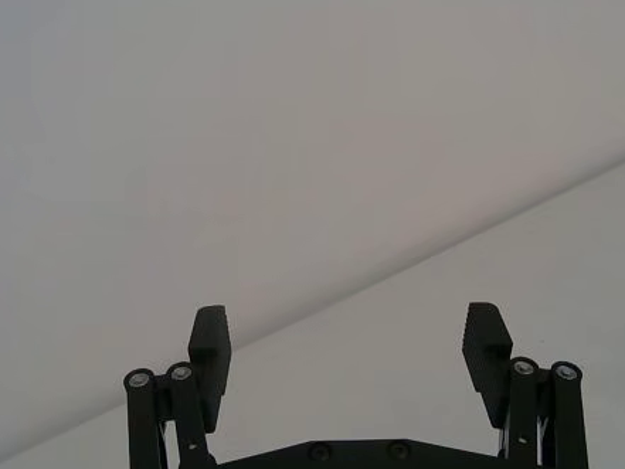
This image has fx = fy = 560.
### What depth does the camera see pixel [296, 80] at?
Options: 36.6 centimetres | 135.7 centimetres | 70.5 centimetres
36.6 centimetres

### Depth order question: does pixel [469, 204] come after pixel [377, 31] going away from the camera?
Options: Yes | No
Yes

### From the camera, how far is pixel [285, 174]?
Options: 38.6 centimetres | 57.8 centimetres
38.6 centimetres

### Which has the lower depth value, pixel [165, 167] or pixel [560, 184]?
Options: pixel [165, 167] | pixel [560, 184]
pixel [165, 167]

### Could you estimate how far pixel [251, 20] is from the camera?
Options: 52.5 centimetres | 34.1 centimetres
34.1 centimetres

